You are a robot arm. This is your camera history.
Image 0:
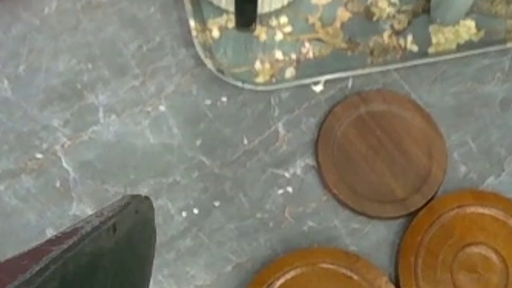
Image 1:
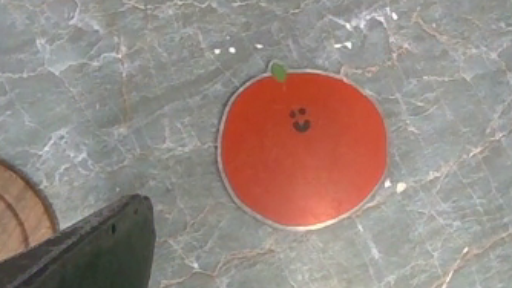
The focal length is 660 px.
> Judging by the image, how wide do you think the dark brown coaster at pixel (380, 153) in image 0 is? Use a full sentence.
The breadth of the dark brown coaster at pixel (380, 153) in image 0 is about 0.090 meters.
